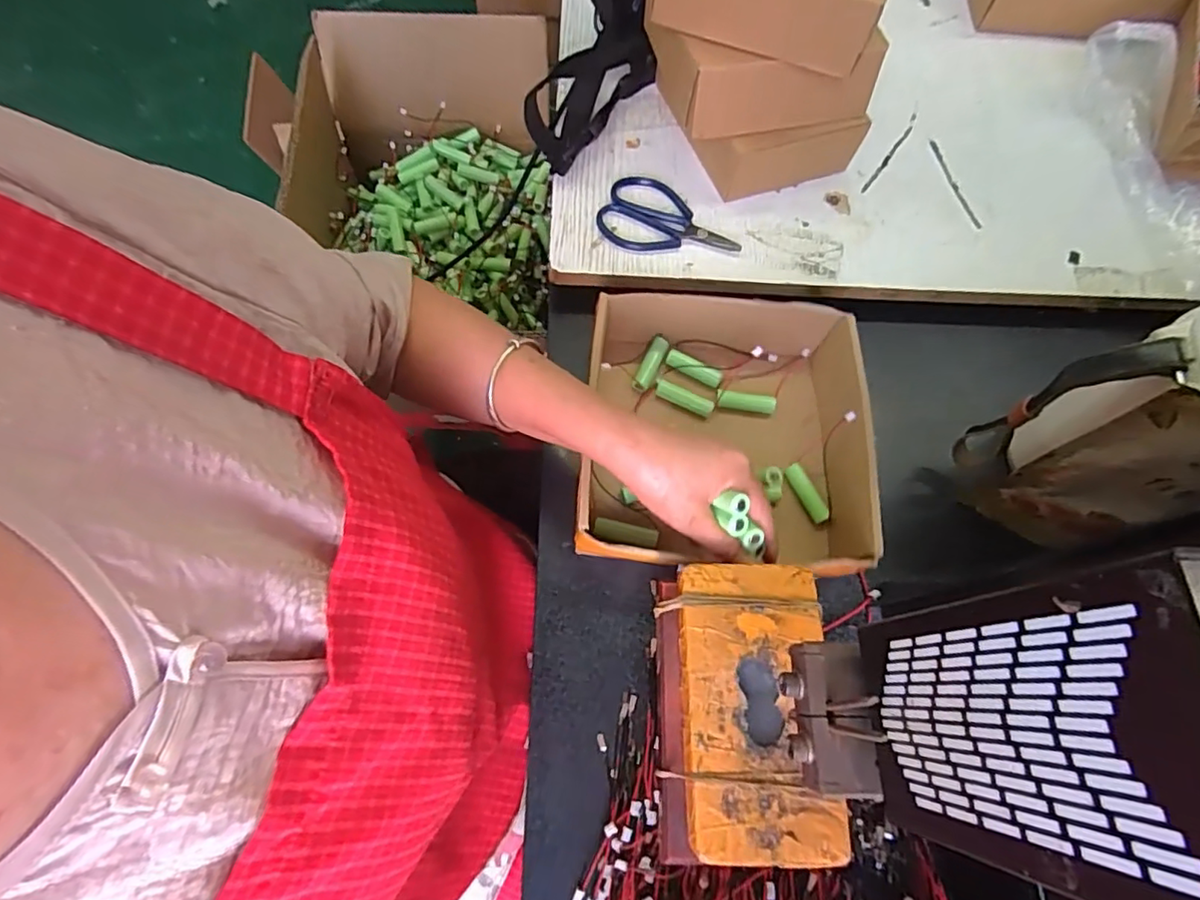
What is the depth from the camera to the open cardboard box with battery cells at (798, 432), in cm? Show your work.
Edges: (577, 481), (879, 481)
True size across the view: about 22.9 cm
Apparent size = 879 - 577 = 302 px
Focal length: about 580 px
Distance from the camera = focal length * true size / apparent size = 580 * 22.9 / 302 = 44.0 cm
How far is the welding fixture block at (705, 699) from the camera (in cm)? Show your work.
Edges: (748, 565), (754, 868)
True size across the view: about 17.0 cm
Apparent size = sqrt((754 - 748)^2 + (868 - 565)^2) = 303 px
Distance from the camera = focal length * true size / apparent size = 580 * 17.0 / 303 = 32.5 cm
